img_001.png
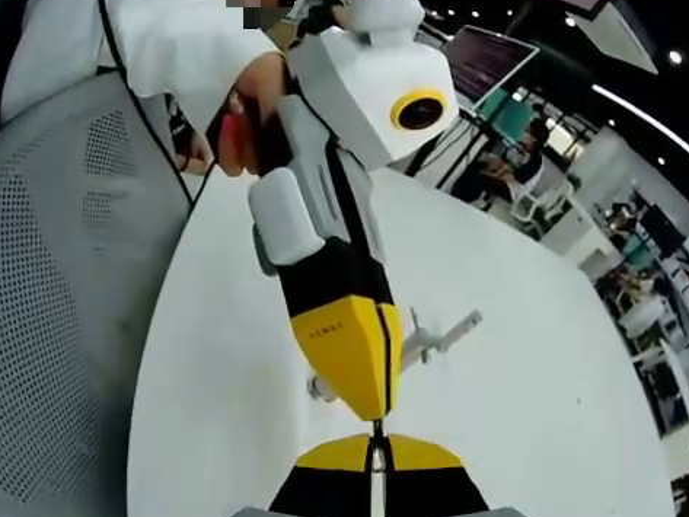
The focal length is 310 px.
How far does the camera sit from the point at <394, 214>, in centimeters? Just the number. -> 47.8
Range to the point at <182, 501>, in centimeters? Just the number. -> 12.8
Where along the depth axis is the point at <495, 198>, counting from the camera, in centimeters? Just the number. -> 228.6
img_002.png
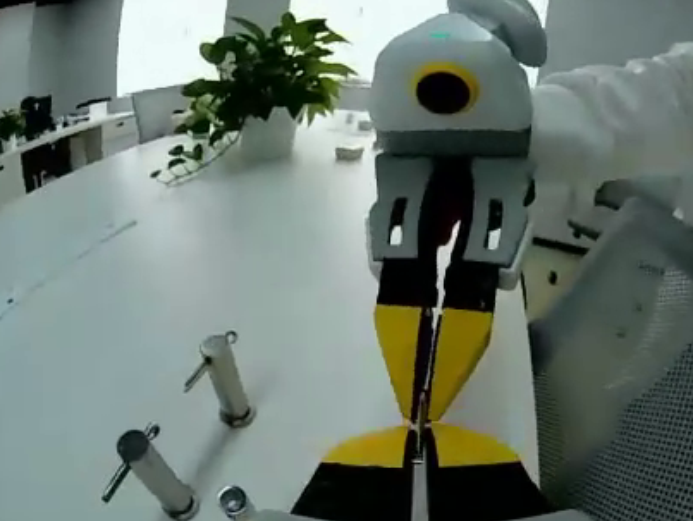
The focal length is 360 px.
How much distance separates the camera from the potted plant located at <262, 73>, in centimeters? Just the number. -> 72.5
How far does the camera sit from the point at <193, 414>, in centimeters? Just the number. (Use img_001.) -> 17.4
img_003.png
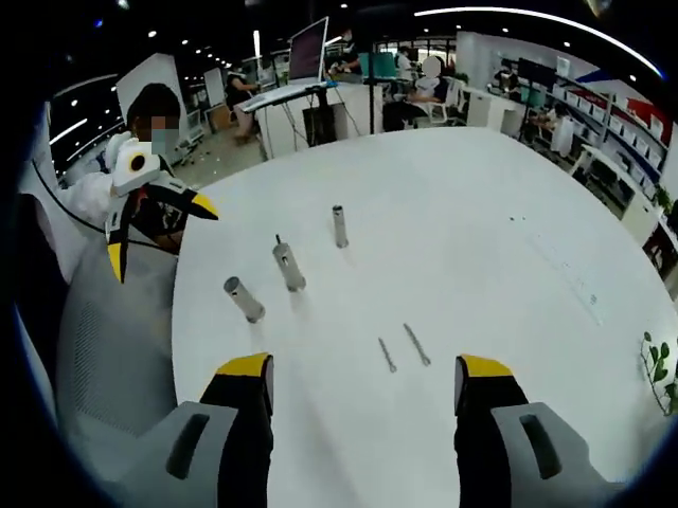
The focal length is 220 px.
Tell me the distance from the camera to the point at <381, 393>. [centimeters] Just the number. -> 18.5
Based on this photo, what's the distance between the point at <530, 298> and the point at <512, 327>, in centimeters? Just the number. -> 5.9
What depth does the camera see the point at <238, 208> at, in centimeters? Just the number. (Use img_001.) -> 33.9
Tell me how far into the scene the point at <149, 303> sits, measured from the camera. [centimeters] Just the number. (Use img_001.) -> 23.8
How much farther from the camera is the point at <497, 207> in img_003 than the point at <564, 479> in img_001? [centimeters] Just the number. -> 11.7
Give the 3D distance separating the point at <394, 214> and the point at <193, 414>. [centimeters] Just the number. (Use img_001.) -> 39.3
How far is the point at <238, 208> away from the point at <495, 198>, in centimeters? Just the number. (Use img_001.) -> 240.3
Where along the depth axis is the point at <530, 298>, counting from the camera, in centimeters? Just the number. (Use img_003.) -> 23.1
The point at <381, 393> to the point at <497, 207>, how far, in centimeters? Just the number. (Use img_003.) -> 37.6
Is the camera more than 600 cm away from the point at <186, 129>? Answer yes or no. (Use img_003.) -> no
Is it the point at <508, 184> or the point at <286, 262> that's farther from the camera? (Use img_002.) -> point at <286, 262>
